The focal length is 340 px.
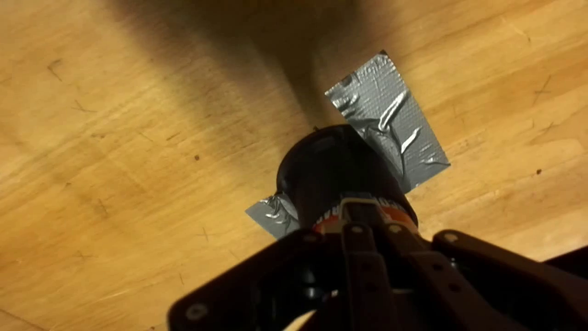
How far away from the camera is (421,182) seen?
292 millimetres

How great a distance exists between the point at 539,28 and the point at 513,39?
0.057 ft

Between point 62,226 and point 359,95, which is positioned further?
point 62,226

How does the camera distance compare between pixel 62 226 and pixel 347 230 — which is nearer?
pixel 347 230

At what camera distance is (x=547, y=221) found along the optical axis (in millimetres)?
355

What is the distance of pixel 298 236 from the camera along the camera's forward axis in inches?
4.68

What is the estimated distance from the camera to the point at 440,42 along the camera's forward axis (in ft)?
0.73

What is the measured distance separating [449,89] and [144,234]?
0.28 metres

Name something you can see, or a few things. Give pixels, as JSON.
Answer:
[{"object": "band", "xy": [360, 200]}]

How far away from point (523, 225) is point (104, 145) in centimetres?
40.1

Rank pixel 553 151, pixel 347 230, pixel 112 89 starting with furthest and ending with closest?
pixel 553 151 → pixel 112 89 → pixel 347 230

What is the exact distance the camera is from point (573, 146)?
0.29 meters

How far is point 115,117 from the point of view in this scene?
0.751 ft

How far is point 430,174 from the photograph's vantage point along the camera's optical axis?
0.944 feet

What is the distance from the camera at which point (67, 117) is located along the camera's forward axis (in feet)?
0.74

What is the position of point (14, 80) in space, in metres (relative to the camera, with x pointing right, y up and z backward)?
(-0.171, 0.053, -0.206)

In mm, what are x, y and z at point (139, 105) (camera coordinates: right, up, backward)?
(-104, 42, -226)

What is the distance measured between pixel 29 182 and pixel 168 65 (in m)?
0.15
